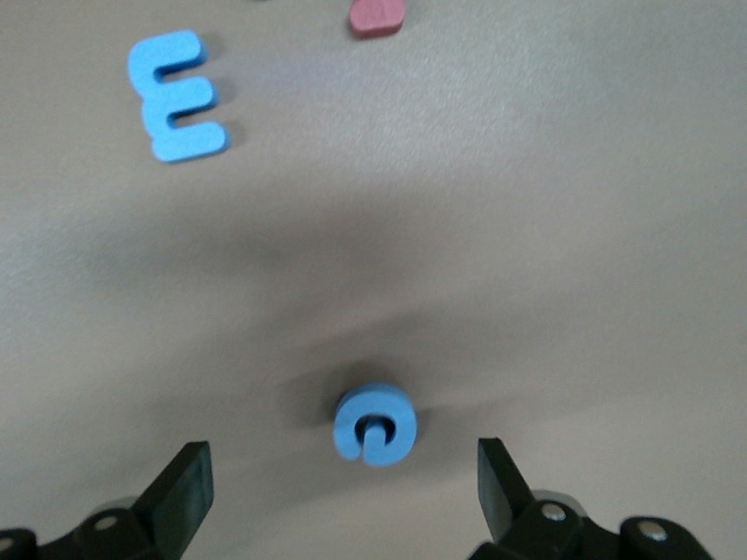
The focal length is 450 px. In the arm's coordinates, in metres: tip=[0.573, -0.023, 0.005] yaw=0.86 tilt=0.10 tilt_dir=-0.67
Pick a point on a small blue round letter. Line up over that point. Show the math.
Small blue round letter: at (375, 426)
Spot straight below the gripper: (347, 435)
Offset right in the image ≈ 0.011 m
Offset up in the image ≈ 0.003 m
Image right, in the arm's axes = (cos(yaw), sin(yaw)) = (cos(0.86), sin(0.86)) = (0.652, 0.758)
Image up, in the arm's axes = (-sin(yaw), cos(yaw)) = (-0.758, 0.652)
Move = offset right × image right + offset up × image up = 0.011 × (0.652, 0.758) + 0.003 × (-0.758, 0.652) = (0.005, 0.010) m
New position = tip + move = (0.573, -0.023) + (0.005, 0.010) = (0.578, -0.013) m
Length of the move = √(0.005² + 0.010²) = 0.011 m
Lined up before the move (within 0.02 m)? 0.011 < 0.02, so yes
